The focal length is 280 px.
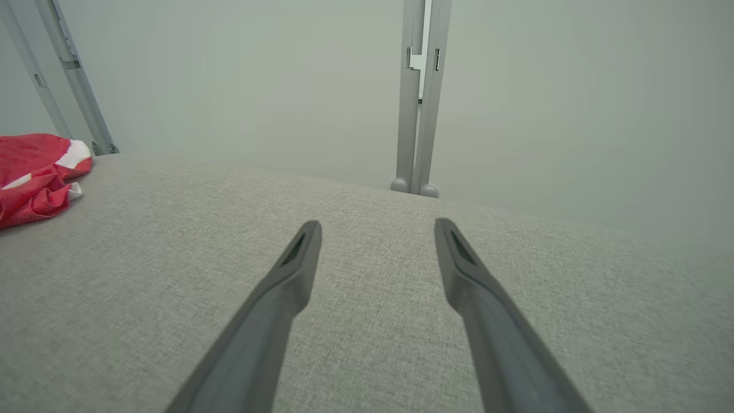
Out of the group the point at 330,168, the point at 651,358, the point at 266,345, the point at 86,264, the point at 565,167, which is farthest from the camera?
the point at 330,168

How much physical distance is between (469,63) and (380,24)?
179mm

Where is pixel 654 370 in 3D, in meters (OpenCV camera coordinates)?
(0.144, 0.083, 0.133)

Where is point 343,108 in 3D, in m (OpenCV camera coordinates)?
(-0.052, -0.211, 0.616)

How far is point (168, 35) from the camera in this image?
2.209ft

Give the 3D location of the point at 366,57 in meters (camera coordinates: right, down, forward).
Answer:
(-0.001, -0.290, 0.550)

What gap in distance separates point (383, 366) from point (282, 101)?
645mm

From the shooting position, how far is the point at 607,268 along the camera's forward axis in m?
0.20

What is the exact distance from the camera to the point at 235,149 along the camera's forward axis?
773 mm

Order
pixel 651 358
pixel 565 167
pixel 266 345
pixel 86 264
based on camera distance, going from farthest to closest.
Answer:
pixel 565 167, pixel 86 264, pixel 651 358, pixel 266 345

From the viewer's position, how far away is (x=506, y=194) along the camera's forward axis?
570 millimetres

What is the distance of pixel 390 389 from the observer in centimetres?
12.7

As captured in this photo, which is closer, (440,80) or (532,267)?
(532,267)

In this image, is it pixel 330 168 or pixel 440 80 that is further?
pixel 330 168

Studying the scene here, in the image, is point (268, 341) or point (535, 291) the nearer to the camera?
point (268, 341)

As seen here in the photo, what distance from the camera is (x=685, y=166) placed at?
1.460 ft

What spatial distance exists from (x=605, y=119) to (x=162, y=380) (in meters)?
0.63

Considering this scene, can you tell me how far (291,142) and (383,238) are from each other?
0.54 meters

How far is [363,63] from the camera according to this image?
0.56m

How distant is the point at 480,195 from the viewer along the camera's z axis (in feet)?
1.94

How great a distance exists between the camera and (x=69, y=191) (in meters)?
0.27

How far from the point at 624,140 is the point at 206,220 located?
0.62m

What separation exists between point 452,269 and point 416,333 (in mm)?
83
